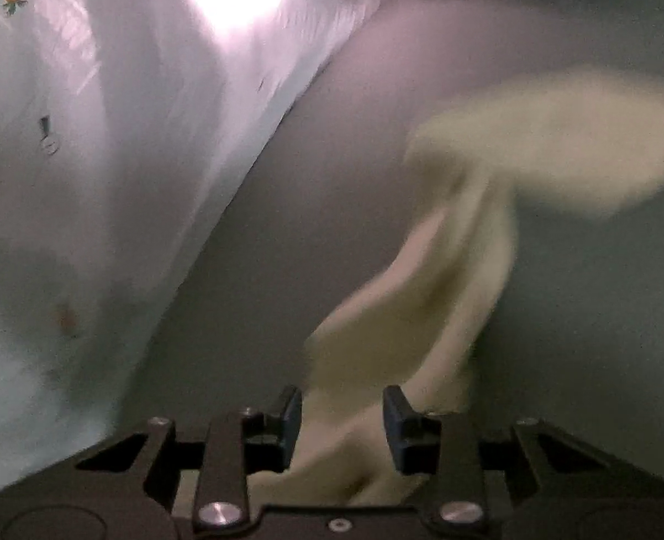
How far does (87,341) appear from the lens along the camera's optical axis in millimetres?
681

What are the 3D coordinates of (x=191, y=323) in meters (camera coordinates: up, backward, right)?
(-0.069, -0.518, -0.186)

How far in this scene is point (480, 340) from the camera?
0.221 meters

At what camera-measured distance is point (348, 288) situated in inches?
12.39

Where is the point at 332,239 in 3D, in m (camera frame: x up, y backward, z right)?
(0.026, -0.350, 0.001)

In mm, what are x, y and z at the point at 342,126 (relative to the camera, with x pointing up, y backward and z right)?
(149, -407, 10)

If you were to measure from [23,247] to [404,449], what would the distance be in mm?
693

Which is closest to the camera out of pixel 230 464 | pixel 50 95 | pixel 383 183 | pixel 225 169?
pixel 230 464

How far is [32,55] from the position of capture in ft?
1.279

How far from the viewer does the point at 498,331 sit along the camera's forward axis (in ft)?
0.707

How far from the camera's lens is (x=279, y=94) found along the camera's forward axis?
57.3 centimetres

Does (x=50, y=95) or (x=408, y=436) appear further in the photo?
(x=50, y=95)

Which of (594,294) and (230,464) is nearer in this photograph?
(230,464)

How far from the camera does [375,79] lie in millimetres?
394

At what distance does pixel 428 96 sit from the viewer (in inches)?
12.89

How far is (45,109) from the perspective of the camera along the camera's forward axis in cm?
44.8

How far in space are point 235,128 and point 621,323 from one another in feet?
1.938

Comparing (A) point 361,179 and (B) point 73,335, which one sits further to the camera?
(B) point 73,335

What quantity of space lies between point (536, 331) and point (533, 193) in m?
0.085

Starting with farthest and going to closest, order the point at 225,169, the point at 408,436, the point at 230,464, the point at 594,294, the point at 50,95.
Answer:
the point at 225,169 > the point at 50,95 > the point at 594,294 > the point at 408,436 > the point at 230,464

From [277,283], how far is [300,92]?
28.3 cm

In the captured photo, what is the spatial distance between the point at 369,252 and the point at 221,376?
8.57 inches

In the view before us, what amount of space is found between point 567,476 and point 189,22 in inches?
25.01
